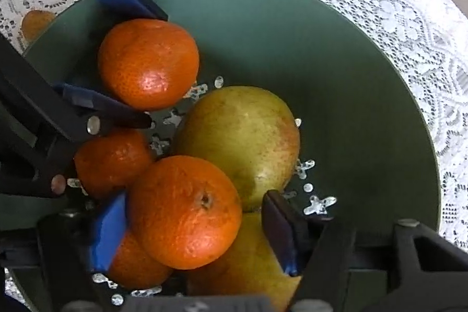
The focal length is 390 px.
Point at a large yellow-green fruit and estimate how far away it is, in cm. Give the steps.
Location: (243, 129)
Endpoints: (197, 102), (290, 177)
Size in the image = √((290 - 197)² + (177 - 102)²) = 119 px
Physical size ≈ 5.6 cm
Depth = focal length × physical size / size in the image = 390 × 5.6 / 119 = 18.4 cm
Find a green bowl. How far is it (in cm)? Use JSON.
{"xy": [257, 30], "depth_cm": 21.0}
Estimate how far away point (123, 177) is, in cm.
17.4
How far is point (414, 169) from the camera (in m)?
0.165
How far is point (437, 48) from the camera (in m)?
0.313
